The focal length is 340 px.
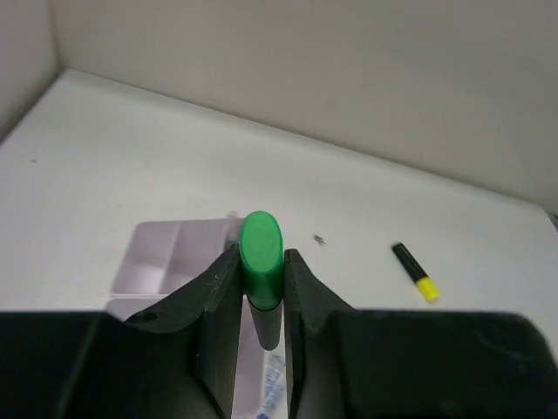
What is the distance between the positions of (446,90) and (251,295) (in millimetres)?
640

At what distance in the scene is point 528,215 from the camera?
759 millimetres

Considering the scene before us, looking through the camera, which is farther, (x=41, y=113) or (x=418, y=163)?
(x=418, y=163)

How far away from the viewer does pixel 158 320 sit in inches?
2.77

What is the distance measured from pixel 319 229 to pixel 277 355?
21.8 centimetres

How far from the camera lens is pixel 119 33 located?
57.2 centimetres

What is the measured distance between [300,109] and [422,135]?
0.854ft

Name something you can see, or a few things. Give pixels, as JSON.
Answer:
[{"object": "white divided container", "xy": [166, 260]}]

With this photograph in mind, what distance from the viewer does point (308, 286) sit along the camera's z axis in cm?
9.6

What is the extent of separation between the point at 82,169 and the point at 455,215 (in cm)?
67.0

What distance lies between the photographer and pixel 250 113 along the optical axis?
2.239ft

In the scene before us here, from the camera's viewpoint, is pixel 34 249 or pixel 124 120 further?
pixel 124 120

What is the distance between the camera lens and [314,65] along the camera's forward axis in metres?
0.59

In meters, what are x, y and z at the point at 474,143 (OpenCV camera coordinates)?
(0.417, -0.149, 0.707)

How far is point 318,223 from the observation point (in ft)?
1.82

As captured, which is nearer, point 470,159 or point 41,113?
point 41,113

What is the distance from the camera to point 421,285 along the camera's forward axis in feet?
1.73

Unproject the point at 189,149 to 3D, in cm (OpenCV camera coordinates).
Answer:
(-14.5, -11.0, 57.4)
